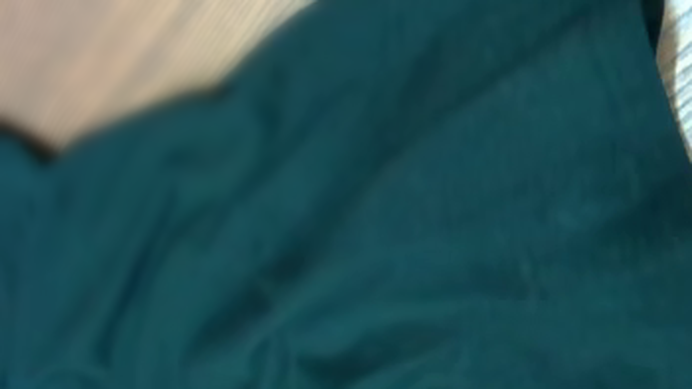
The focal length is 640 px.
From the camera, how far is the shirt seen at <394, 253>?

About 33.4 centimetres

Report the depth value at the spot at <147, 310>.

About 44.7 centimetres

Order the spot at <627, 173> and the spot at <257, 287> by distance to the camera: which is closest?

The spot at <627, 173>

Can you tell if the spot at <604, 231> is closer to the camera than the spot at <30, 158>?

Yes

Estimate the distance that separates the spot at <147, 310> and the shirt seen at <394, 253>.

About 20.0 centimetres

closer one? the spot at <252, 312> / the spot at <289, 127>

The spot at <289, 127>

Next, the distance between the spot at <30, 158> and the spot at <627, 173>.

About 37.2 centimetres

